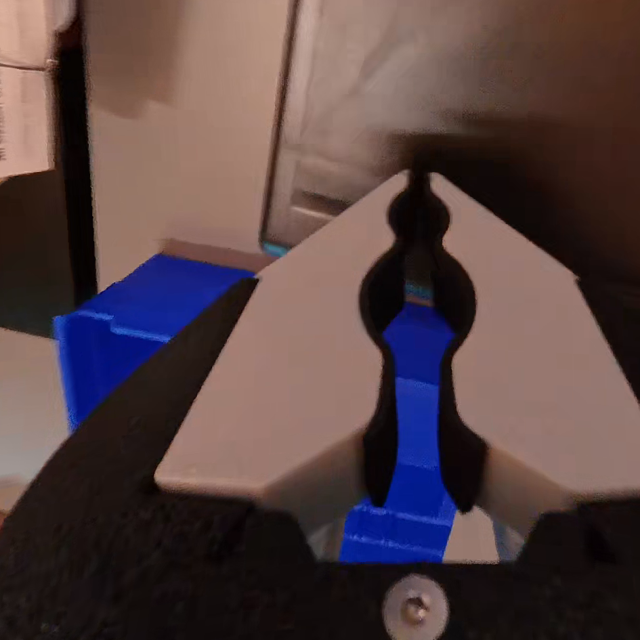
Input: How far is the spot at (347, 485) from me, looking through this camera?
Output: 7.4 cm
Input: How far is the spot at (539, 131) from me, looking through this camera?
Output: 12.9 cm
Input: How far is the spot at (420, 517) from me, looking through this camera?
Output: 50.2 cm
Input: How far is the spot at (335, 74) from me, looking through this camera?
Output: 13.4 cm
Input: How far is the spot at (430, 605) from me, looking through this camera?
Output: 5.5 cm
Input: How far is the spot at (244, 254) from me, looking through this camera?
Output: 43.8 cm
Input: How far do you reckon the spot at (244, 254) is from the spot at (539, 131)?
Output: 32.8 cm
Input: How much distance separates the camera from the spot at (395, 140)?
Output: 14.0 cm
